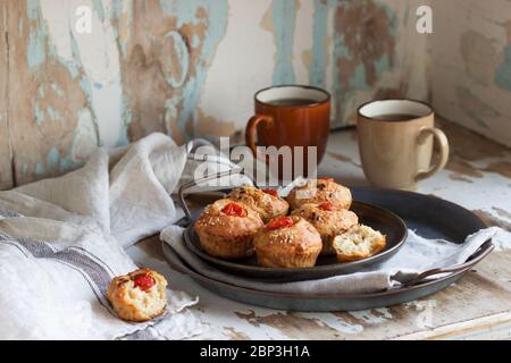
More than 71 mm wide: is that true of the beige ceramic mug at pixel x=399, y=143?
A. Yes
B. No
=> A
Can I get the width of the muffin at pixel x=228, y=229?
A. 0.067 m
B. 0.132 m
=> A
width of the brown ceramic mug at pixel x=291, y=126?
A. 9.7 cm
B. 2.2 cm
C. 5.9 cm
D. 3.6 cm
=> A
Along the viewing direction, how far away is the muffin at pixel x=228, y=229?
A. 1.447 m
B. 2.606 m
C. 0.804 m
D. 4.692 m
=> A
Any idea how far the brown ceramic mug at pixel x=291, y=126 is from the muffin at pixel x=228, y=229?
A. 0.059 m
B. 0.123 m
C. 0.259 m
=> C
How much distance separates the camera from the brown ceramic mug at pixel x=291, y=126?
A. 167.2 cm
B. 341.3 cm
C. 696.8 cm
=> A
